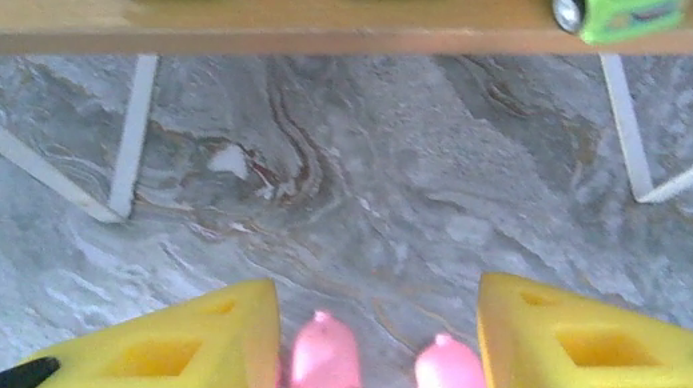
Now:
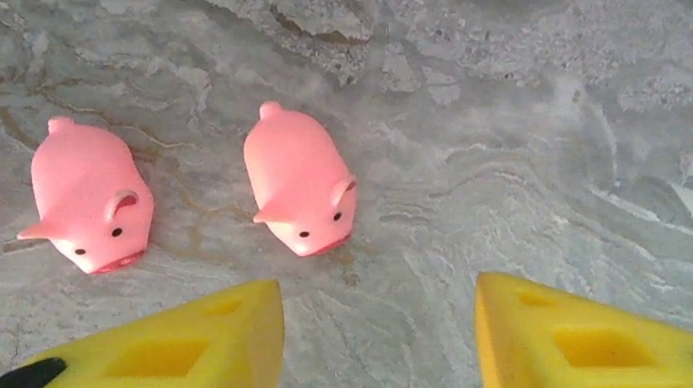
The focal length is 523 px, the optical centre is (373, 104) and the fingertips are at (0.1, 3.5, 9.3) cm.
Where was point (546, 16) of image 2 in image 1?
out of view
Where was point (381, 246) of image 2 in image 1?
out of view
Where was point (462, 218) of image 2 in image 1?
out of view
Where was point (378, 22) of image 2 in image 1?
[650, 293]
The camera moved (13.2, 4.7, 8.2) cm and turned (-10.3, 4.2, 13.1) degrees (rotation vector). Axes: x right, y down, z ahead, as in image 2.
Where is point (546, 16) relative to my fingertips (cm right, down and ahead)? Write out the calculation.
Match in image 1: out of view, so can't triangulate
Depth: about 20.4 cm
Right of the camera = (x - centre x) * depth / focal length = (546 - 373) * 20.4 / 523 = 6.7 cm
Down from the camera = (y - centre y) * depth / focal length = (16 - 104) * 20.4 / 523 = -3.4 cm
From the fingertips = (right, down, depth) - fingertips = (6.7, -3.4, 20.4) - (0.1, 3.5, 9.3) = (6.6, -6.9, 11.1) cm
Is that point where the fingertips would close? no
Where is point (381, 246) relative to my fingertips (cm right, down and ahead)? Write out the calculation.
Match in image 1: out of view, so can't triangulate
Depth: about 17.8 cm
Right of the camera = (x - centre x) * depth / focal length = (381 - 373) * 17.8 / 523 = 0.3 cm
Down from the camera = (y - centre y) * depth / focal length = (246 - 104) * 17.8 / 523 = 4.8 cm
From the fingertips = (right, down, depth) - fingertips = (0.3, 4.8, 17.8) - (0.1, 3.5, 9.3) = (0.2, 1.3, 8.5) cm
Is that point where the fingertips would close? no
